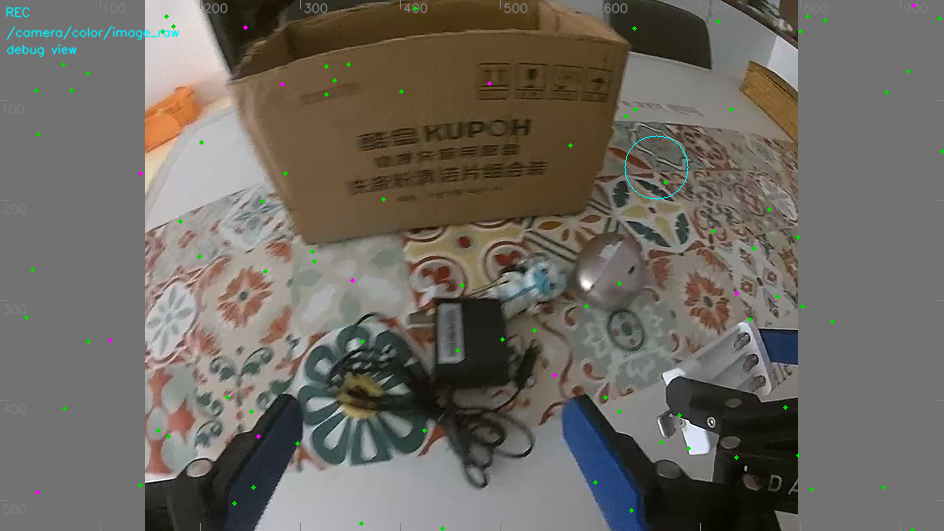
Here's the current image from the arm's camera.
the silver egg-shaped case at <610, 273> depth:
21.5 cm
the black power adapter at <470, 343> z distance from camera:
18.3 cm
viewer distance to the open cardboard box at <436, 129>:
19.2 cm
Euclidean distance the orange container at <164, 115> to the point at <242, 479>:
152.0 cm
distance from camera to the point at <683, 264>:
25.8 cm
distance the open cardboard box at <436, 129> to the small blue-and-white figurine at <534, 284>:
11.1 cm
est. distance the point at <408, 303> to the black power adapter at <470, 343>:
6.6 cm
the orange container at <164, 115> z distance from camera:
84.5 cm
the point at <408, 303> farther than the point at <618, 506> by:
16.6 cm
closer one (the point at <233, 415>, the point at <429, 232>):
the point at <233, 415>
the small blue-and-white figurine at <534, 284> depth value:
21.5 cm
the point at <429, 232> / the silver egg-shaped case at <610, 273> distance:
13.8 cm
